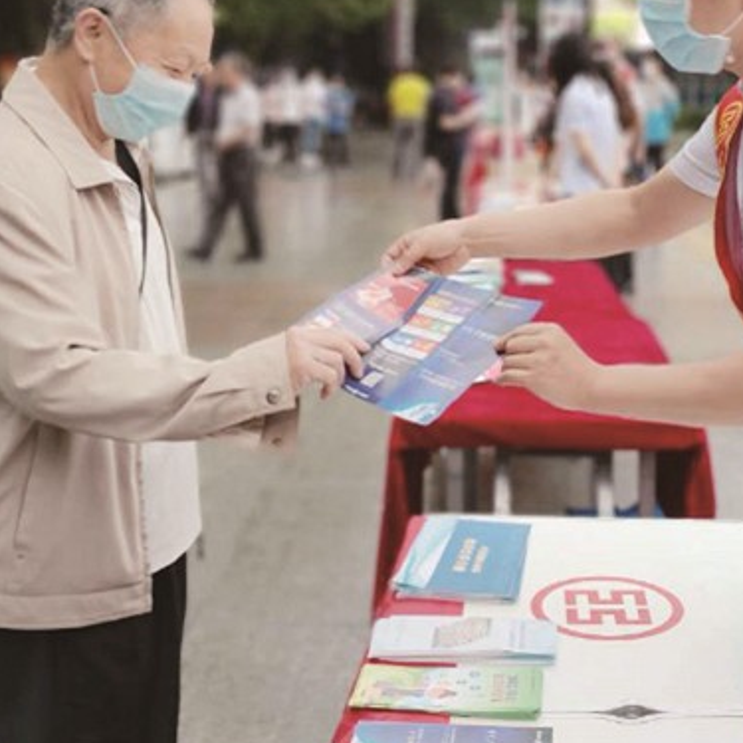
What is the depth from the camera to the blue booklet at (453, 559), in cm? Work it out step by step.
Opposite edges: (404, 554), (526, 561)
Physical span parallel to the image plane ≈ 18.3 cm
Apparent span = √((526 − 404)² + (561 − 554)²) = 122 px
Focal length ≈ 1350 px
Depth = focal length × physical span ÷ apparent span = 1350 × 18.3 ÷ 122 = 202.5 cm
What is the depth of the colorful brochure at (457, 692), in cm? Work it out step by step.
Opposite edges: (352, 689), (543, 690)
Physical span parallel to the image plane ≈ 23.1 cm
Apparent span = √((543 − 352)² + (690 − 689)²) = 191 px
Depth = focal length × physical span ÷ apparent span = 1350 × 23.1 ÷ 191 = 163.3 cm
